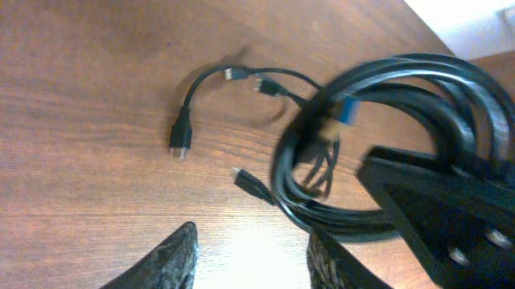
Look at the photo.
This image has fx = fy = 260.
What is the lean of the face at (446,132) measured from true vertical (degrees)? 12°
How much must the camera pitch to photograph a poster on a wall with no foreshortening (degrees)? 53°
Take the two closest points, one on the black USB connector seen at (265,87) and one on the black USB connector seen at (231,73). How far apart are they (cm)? 1.7 cm
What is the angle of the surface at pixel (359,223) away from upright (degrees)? 53°
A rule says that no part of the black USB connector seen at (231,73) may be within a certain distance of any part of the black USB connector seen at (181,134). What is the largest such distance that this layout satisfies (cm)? 6.3 cm
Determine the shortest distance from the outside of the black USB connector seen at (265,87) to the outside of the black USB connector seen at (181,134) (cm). 9.8 cm
